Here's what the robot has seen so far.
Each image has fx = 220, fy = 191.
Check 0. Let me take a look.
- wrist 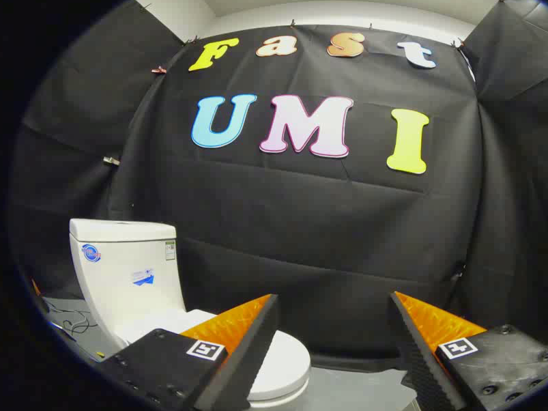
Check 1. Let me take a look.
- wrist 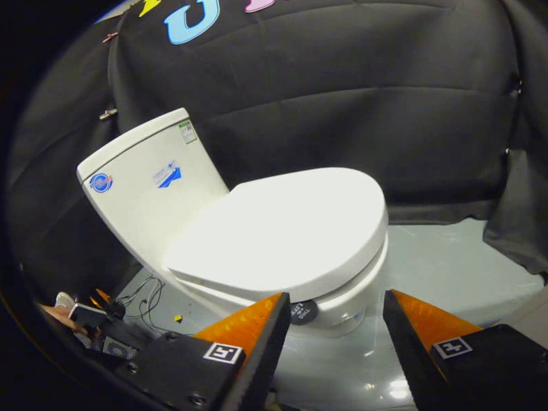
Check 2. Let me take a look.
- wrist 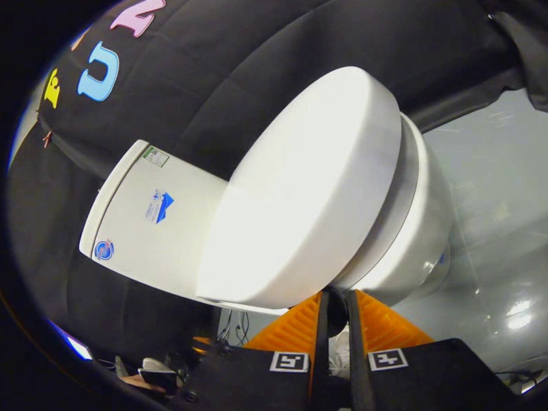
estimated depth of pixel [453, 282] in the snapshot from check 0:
60.2 cm
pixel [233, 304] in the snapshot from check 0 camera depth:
82.2 cm
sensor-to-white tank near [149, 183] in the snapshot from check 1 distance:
45.4 cm
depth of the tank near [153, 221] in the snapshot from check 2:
42.9 cm
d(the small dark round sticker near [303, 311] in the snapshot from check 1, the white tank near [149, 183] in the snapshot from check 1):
43.4 cm
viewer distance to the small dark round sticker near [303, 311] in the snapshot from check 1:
22.9 cm
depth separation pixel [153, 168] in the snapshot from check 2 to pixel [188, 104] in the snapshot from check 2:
17.0 cm
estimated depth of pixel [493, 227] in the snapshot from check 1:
42.5 cm
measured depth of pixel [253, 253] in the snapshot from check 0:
82.8 cm
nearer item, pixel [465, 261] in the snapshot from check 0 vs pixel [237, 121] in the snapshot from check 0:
pixel [465, 261] in the snapshot from check 0
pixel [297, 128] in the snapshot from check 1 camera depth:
69.8 cm
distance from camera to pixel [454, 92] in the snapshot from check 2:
39.2 cm
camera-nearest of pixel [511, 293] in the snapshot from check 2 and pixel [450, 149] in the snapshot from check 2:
pixel [511, 293] in the snapshot from check 2
